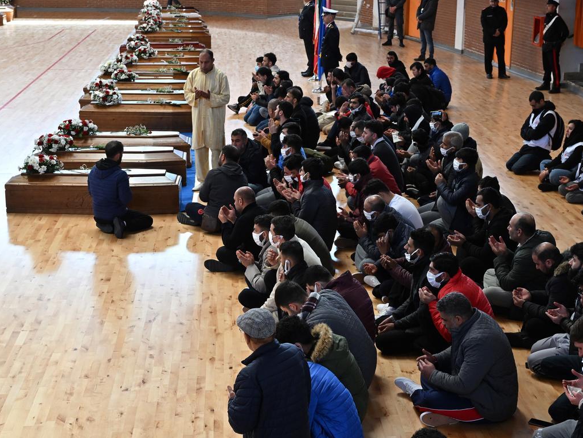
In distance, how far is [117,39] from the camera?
73.7ft

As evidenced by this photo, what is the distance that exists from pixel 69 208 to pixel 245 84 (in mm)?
7930

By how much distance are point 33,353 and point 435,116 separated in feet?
17.8

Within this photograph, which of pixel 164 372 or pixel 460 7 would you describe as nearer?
pixel 164 372

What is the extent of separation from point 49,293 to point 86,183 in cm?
212

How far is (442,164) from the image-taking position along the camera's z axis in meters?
8.25

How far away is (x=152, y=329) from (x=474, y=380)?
2.69 metres

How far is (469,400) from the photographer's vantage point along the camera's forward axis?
473 centimetres

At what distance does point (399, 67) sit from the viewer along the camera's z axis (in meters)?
12.9

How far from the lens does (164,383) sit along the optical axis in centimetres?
543

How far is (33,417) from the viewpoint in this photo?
16.5 feet

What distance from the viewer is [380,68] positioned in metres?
12.9

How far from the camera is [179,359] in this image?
576cm

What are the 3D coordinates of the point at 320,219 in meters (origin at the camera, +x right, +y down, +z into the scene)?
(0.26, 0.01, 7.10)

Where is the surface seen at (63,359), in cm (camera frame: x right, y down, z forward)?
(-164, 101, 575)

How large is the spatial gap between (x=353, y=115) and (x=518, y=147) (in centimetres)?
280

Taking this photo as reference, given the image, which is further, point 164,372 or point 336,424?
point 164,372

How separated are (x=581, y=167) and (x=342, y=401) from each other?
5811 mm

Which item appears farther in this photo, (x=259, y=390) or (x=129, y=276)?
(x=129, y=276)

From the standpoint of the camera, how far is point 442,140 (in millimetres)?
8397

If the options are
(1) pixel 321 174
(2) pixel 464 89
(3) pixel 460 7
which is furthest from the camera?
(3) pixel 460 7

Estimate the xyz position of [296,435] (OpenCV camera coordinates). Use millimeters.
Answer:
(22, 1044, 3842)

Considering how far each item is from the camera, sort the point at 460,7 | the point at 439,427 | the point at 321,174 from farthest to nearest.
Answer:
1. the point at 460,7
2. the point at 321,174
3. the point at 439,427
